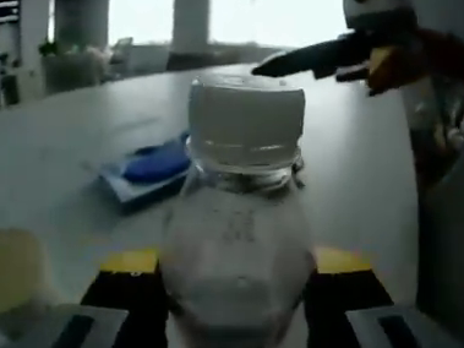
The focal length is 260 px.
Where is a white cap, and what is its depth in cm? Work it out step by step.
Position in the image: (245, 118)
Opposite edges: (188, 119), (302, 123)
Size in the image = sqrt((302 - 188)^2 + (123 - 119)^2) = 114 px
Real size ≈ 3.3 cm
Depth = focal length * real size / size in the image = 260 * 3.3 / 114 = 7.5 cm
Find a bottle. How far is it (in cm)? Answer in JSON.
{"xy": [238, 262], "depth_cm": 7.3}
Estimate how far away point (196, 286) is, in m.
0.074
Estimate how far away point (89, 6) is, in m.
4.121
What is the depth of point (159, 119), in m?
0.601
